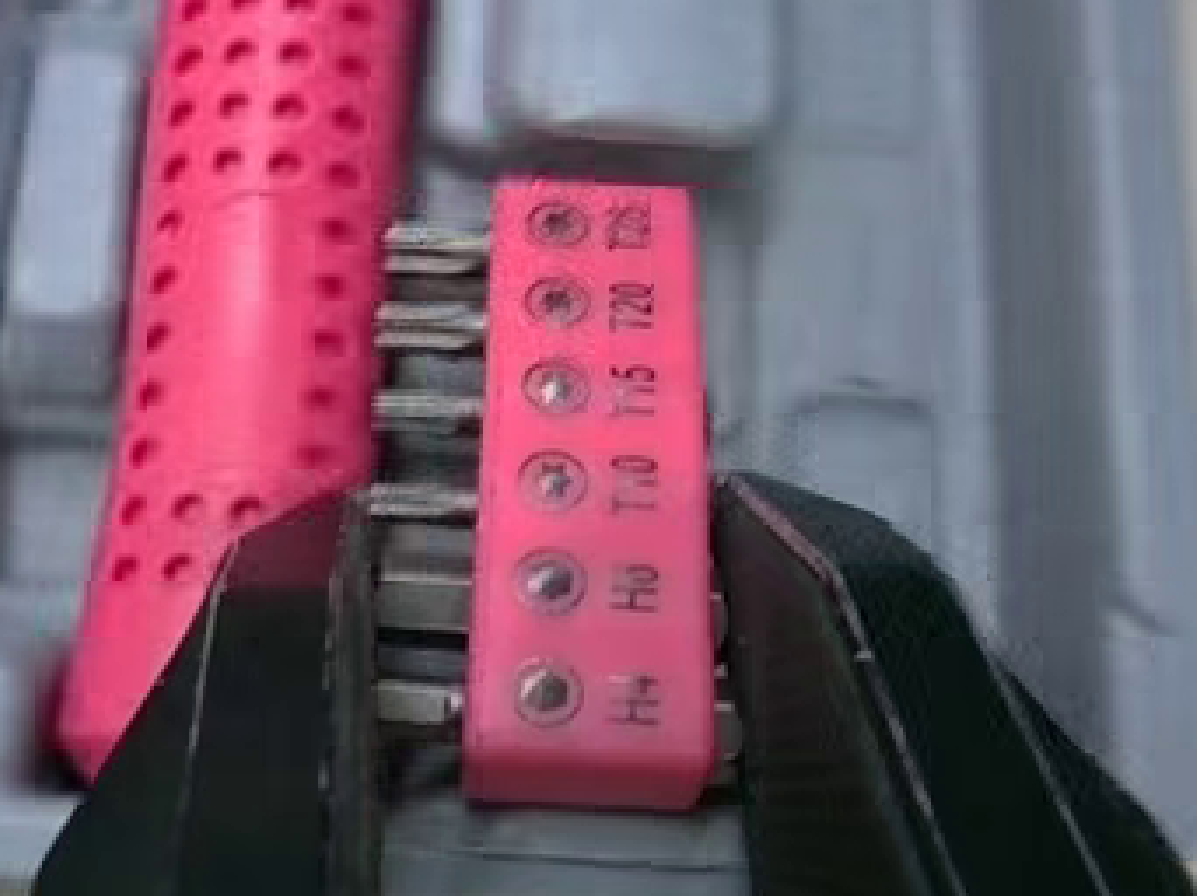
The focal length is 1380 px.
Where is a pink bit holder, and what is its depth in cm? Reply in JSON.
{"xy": [600, 488], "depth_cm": 9.7}
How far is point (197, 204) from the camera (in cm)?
10.4
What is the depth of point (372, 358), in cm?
10.5
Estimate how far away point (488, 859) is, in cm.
9.2
